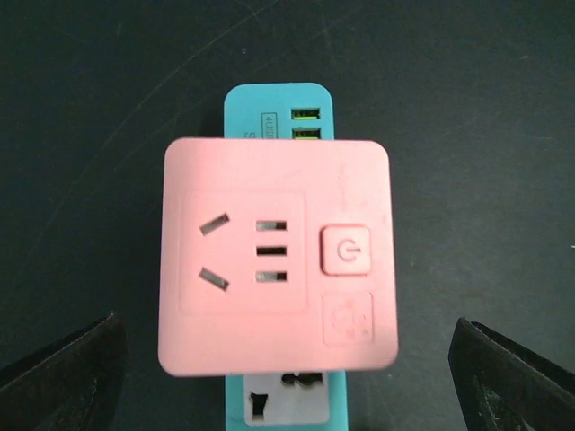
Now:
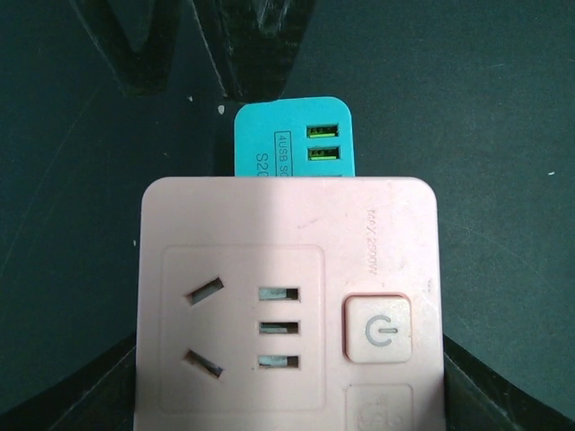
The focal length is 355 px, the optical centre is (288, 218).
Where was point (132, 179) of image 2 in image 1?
hidden
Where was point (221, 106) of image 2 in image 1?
hidden
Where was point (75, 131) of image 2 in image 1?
[140, 111]
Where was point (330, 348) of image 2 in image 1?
moved
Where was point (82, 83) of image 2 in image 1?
[155, 65]
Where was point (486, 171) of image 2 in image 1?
[516, 233]
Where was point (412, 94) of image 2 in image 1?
[464, 148]
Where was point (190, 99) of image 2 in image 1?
hidden
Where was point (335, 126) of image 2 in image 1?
moved
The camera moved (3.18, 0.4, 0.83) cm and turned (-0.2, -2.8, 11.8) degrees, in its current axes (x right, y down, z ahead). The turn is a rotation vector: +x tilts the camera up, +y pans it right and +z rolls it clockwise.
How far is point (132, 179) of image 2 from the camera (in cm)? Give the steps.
Same point in image 1: hidden, so can't triangulate
Estimated depth ~ 17.9 cm
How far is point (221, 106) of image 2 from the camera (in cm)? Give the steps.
Same point in image 1: hidden, so can't triangulate
Estimated depth ~ 18.1 cm
